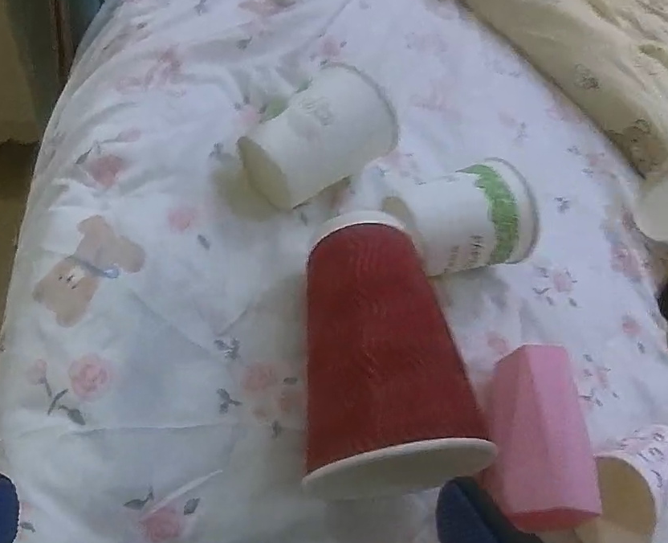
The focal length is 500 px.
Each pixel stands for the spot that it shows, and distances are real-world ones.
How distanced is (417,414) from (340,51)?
1.114 ft

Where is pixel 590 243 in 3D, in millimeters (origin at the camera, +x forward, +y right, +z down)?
(401, 231, -31)

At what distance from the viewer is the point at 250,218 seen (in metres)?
0.292

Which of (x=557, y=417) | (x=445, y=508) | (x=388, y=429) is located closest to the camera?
(x=445, y=508)

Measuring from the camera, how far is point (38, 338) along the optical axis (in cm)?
21.2

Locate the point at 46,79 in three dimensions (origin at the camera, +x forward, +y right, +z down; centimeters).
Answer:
(38.1, -25.4, -19.0)

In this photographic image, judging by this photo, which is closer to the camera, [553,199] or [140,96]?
[140,96]

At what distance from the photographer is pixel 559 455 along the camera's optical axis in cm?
22.0

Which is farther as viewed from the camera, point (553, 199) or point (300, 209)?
point (553, 199)

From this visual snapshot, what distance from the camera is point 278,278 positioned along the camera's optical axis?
0.282m

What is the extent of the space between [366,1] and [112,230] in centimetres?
38.0

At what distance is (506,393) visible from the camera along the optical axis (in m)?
0.263

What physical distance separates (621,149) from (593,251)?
0.570 feet

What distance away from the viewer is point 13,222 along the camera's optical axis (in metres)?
0.745

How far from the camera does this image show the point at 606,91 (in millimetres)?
464

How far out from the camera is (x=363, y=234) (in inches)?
9.68

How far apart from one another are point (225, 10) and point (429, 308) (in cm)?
32.6

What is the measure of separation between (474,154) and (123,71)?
11.10 inches

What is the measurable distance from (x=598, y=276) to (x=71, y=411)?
1.316ft

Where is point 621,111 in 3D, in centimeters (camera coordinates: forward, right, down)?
(45.9, 32.4, -18.1)

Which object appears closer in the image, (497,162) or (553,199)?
(497,162)

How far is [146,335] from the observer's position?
8.96 inches

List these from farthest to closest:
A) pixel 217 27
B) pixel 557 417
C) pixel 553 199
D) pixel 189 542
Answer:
pixel 553 199
pixel 217 27
pixel 557 417
pixel 189 542
